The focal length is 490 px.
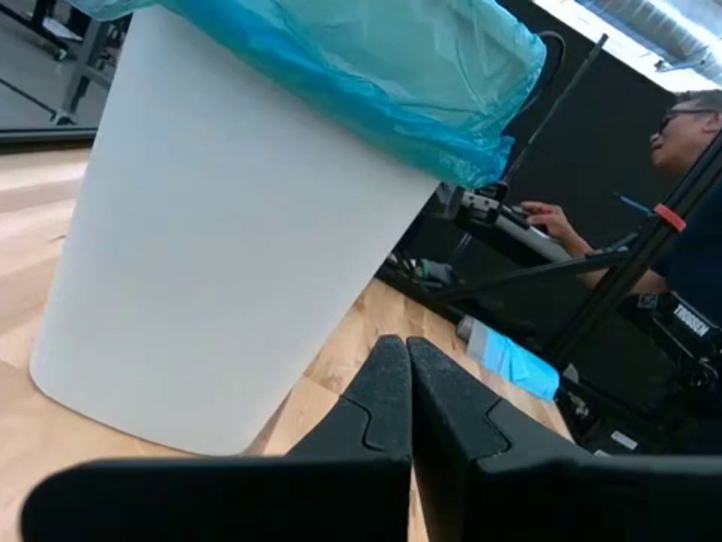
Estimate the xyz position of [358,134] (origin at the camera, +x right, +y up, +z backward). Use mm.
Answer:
(-1, 65, -233)

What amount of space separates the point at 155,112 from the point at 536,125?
97.65 inches

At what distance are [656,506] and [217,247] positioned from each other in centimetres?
24.0

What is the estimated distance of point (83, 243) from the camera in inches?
9.96

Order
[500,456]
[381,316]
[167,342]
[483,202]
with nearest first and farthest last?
[500,456] → [167,342] → [381,316] → [483,202]

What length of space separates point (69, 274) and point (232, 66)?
5.58 inches

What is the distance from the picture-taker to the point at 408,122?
0.735 feet

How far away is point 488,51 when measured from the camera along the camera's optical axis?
0.219m

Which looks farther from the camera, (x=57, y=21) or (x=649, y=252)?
(x=57, y=21)

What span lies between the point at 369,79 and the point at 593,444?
2.715 feet

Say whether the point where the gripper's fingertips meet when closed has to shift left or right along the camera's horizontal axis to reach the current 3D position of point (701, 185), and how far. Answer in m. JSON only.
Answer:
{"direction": "right", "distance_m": 0.498}

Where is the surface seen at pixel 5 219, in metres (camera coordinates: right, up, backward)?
(-0.278, 0.040, -0.379)

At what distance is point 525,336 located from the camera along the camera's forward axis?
866 millimetres

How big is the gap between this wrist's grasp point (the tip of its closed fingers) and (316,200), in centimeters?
15.3

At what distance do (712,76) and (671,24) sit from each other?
1.387ft

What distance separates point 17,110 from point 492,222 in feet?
7.615

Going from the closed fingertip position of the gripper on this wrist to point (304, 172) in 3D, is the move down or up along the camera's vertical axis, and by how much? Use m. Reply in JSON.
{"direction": "up", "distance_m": 0.068}

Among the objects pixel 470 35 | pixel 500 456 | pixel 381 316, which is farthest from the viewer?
pixel 381 316

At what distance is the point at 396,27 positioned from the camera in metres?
0.206

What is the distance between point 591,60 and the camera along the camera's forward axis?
2293 millimetres

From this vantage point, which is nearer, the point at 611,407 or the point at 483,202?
the point at 611,407

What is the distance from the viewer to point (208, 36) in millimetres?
212

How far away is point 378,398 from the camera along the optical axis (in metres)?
0.074

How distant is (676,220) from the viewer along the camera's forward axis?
2.395 ft

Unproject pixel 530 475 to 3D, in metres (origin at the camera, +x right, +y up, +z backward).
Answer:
(0.016, -0.020, -0.046)

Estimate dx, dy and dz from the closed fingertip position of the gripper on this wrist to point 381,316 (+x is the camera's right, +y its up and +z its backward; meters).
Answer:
(0.016, -0.041, -0.544)

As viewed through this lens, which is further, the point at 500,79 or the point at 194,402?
the point at 194,402
